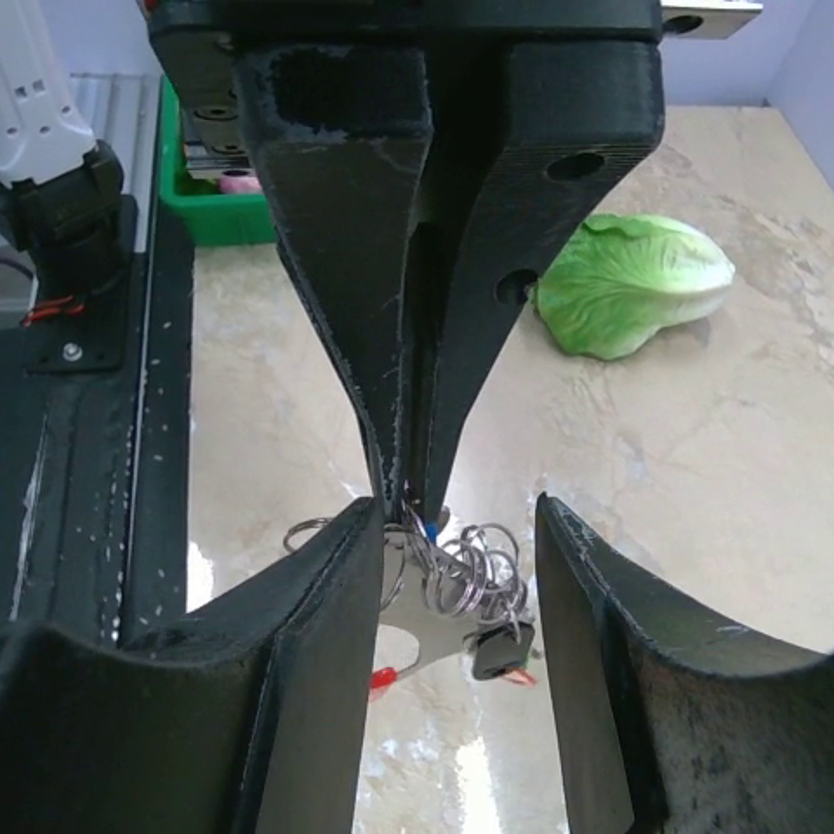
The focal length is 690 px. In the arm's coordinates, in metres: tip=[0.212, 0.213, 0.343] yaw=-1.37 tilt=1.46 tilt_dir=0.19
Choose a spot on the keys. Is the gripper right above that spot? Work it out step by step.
Keys: at (436, 638)
Spot straight below the gripper: (434, 592)
Offset right in the image ~ 0.004 m
Offset up in the image ~ -0.003 m
Image right, in the arm's axes = (cos(yaw), sin(yaw)) = (cos(-1.37), sin(-1.37)) = (0.199, -0.980)
Image up, in the arm's axes = (-sin(yaw), cos(yaw)) = (0.980, 0.199)
Move = offset right * image right + offset up * image up = 0.004 * (0.199, -0.980) + (-0.003) * (0.980, 0.199) = (-0.002, -0.005) m
Goal = tip + move = (0.212, 0.213) + (-0.002, -0.005) = (0.210, 0.208) m
Distance to move = sqrt((-0.002)**2 + (-0.005)**2) = 0.005 m
Lined up (within 0.02 m)? 0.005 < 0.02, so yes
